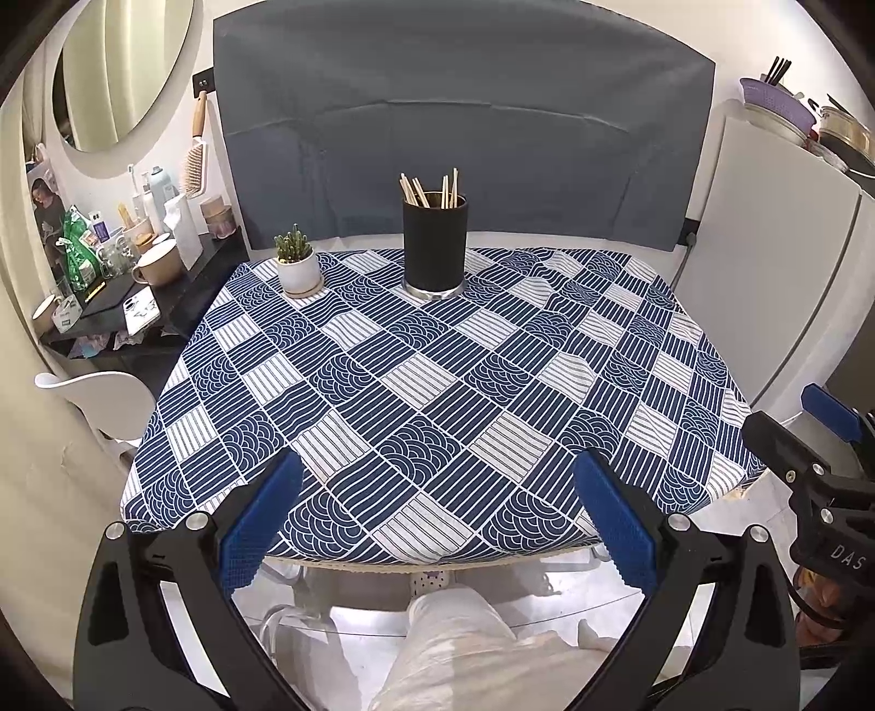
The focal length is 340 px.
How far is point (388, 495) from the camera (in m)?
0.327
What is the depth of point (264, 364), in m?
0.453
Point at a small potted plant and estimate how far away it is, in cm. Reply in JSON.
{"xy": [299, 272], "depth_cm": 53.5}
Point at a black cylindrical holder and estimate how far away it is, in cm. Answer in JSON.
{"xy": [436, 235], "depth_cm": 49.5}
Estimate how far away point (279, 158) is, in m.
0.579
